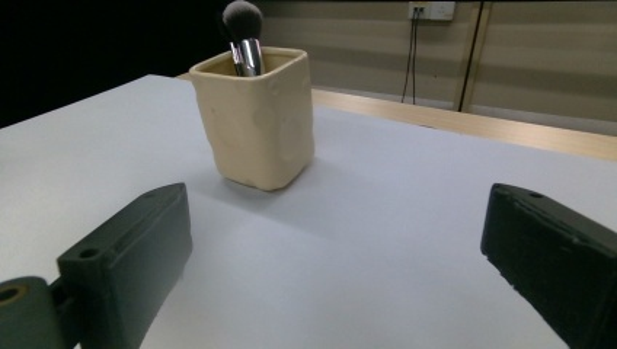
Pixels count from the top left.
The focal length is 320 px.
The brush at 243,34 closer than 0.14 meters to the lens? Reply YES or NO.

NO

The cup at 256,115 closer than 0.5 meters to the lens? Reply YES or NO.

YES

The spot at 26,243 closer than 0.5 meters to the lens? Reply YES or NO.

YES

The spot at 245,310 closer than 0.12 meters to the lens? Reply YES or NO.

NO

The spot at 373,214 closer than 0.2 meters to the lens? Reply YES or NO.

NO

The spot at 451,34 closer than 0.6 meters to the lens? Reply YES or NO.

NO

